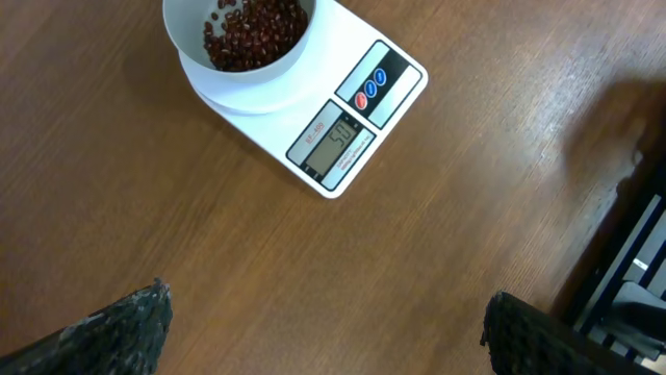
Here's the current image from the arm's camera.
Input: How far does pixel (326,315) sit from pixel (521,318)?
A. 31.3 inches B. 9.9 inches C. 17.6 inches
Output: B
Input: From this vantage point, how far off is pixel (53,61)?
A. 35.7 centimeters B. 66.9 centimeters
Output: A
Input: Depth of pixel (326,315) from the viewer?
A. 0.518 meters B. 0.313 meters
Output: B
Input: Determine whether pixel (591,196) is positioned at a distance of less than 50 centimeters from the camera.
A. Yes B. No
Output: A
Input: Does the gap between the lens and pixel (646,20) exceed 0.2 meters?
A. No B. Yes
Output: B
